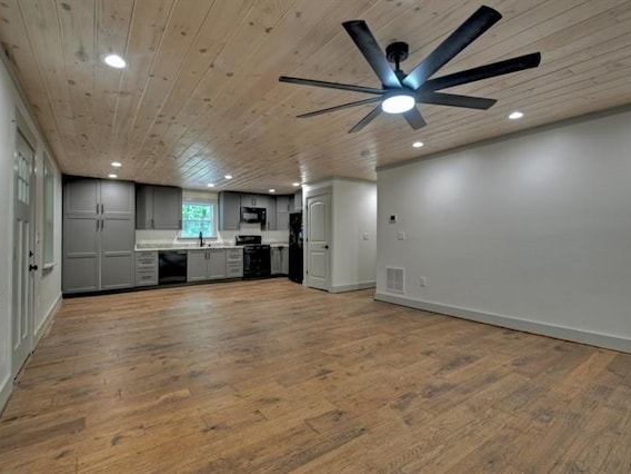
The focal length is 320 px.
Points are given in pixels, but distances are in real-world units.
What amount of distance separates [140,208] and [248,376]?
592cm

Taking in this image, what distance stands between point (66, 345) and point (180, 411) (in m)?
2.13

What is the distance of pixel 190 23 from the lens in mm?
1848

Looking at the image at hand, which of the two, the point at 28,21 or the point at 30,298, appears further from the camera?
the point at 30,298

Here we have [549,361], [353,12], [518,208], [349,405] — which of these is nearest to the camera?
[353,12]

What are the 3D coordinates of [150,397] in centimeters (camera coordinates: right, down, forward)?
(-117, 114, 232)

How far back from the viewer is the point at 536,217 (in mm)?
3700

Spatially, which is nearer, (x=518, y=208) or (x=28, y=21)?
(x=28, y=21)

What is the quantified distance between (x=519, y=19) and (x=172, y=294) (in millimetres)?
6509

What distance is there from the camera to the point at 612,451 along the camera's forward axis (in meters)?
1.69

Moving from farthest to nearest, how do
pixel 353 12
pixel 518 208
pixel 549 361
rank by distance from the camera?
pixel 518 208 → pixel 549 361 → pixel 353 12

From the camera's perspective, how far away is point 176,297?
238 inches

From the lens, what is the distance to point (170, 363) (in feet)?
9.61

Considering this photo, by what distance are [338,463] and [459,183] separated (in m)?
3.93

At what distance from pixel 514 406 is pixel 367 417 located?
1.02 metres

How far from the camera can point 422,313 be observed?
15.5ft

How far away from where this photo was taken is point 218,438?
1.84 meters

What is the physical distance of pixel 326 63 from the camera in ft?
7.42

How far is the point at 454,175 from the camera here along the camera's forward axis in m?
4.53

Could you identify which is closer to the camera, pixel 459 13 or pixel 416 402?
pixel 459 13

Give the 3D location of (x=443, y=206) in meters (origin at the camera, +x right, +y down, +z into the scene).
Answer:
(1.88, -0.45, 4.67)

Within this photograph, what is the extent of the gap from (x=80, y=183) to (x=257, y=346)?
17.5 ft

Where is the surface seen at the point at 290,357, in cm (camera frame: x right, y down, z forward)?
(-23, 114, 304)
